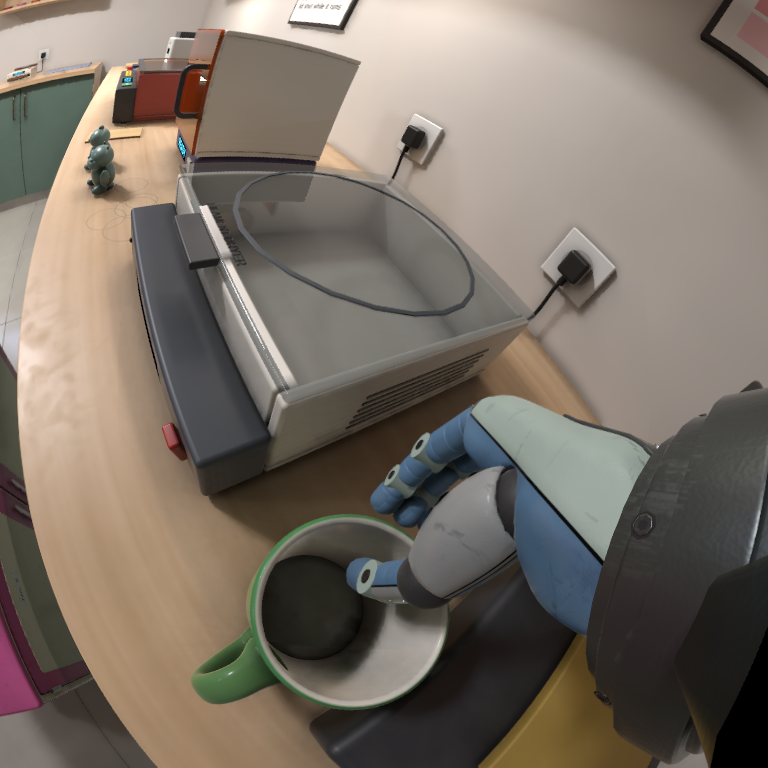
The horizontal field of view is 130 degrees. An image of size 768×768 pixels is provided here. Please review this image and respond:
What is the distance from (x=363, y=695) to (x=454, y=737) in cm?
8.5

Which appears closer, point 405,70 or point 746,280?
point 746,280

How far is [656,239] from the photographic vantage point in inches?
12.30

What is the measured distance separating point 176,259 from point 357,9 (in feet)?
2.93

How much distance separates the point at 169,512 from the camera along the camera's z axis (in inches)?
6.72

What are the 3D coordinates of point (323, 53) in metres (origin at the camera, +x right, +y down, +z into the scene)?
(-0.080, -0.435, 0.290)

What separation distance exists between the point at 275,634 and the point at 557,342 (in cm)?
50.4

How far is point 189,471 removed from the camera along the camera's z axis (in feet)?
0.63

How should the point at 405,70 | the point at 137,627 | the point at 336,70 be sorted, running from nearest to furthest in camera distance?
the point at 137,627 < the point at 336,70 < the point at 405,70

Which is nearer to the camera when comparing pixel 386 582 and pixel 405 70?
pixel 386 582

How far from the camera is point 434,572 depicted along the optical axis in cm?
7.6

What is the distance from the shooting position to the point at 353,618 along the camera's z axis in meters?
0.17

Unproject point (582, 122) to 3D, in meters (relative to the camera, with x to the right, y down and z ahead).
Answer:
(0.281, -0.370, 0.319)

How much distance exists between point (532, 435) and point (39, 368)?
1.044 feet

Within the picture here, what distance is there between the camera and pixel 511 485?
0.232 feet

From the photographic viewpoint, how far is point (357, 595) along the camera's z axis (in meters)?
0.18

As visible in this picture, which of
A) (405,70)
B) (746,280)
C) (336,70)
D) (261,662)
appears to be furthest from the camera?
(405,70)

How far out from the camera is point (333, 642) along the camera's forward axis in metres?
0.16

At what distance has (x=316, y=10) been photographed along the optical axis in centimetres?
53.7

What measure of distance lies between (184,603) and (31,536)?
62.0 cm

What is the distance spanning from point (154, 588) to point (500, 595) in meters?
0.21

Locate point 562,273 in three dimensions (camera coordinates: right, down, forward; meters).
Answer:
(0.245, -0.152, 0.405)

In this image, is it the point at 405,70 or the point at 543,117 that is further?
the point at 405,70
